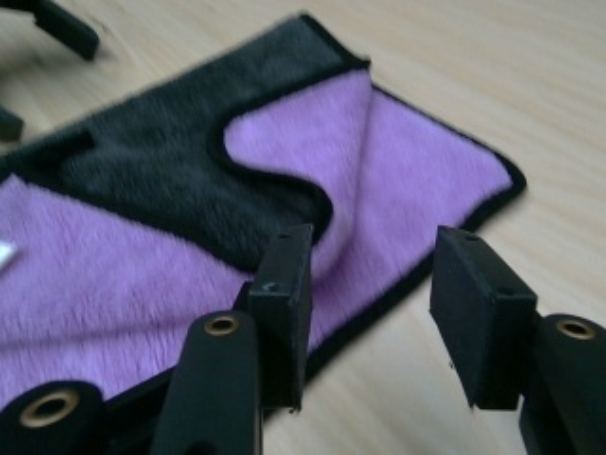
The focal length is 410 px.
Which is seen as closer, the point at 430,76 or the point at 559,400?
the point at 559,400

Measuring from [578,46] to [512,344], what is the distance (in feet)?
0.967

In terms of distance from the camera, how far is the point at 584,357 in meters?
0.058

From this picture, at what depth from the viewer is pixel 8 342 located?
6.66 inches

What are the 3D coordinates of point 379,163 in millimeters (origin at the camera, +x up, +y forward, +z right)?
(33, 214, 41)

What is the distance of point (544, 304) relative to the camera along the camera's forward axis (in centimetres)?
16.1

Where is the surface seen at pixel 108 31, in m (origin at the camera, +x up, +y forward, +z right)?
(0.162, 0.349, -0.159)

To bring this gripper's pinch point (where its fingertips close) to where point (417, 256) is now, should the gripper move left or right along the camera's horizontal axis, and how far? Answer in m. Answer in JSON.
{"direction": "right", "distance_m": 0.033}

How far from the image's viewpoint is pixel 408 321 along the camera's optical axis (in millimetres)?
164

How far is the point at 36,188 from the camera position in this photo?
0.200 metres

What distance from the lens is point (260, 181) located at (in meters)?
0.200

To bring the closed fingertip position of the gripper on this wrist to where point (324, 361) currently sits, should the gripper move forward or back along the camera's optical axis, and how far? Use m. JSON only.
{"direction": "forward", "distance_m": 0.046}

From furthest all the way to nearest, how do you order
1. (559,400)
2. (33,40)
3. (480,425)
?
(33,40)
(480,425)
(559,400)

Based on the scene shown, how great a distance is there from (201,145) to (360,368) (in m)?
0.143

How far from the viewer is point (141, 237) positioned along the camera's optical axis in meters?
0.183

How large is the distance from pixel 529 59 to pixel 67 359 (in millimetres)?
312

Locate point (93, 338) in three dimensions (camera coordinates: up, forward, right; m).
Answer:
(-0.044, 0.169, -0.082)

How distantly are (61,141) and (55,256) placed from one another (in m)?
0.067

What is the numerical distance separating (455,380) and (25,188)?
0.674ft

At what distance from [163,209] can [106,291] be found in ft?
0.148

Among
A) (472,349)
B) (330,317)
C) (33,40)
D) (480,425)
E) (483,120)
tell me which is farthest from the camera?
(33,40)

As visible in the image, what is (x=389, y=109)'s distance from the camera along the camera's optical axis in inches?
9.54

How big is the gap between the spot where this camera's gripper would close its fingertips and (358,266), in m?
0.068

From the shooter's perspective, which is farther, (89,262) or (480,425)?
(89,262)

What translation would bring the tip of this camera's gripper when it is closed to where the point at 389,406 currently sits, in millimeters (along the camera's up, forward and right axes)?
(-58, 34, 14)

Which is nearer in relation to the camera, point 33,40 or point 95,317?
point 95,317

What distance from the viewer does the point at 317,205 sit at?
0.178 m
